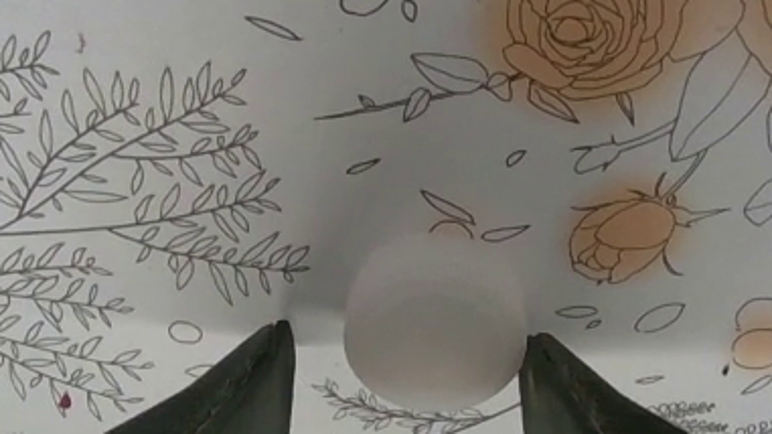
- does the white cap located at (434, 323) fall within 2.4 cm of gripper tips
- Yes
